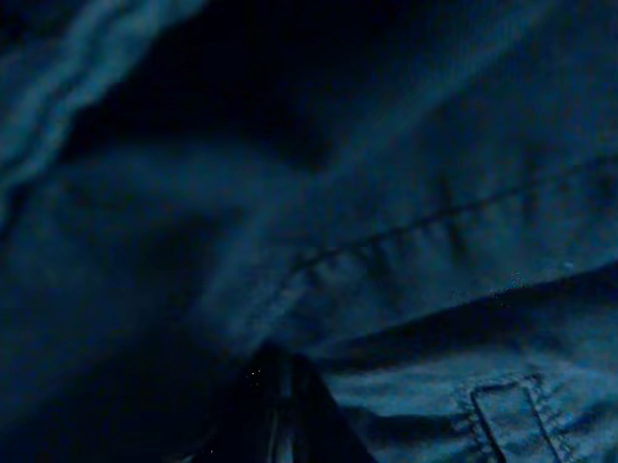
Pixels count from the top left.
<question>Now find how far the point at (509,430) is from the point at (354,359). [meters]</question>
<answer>Roughly 0.06m.</answer>
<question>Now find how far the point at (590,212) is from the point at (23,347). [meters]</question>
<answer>Roughly 0.15m.</answer>
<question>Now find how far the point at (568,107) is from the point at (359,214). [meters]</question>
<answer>Roughly 0.06m.</answer>
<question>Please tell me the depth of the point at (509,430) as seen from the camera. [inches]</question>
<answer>Depth: 5in.</answer>
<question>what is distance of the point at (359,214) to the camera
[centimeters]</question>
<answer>Approximately 10cm.</answer>
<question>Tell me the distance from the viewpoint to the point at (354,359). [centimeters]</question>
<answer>Depth: 11cm.</answer>
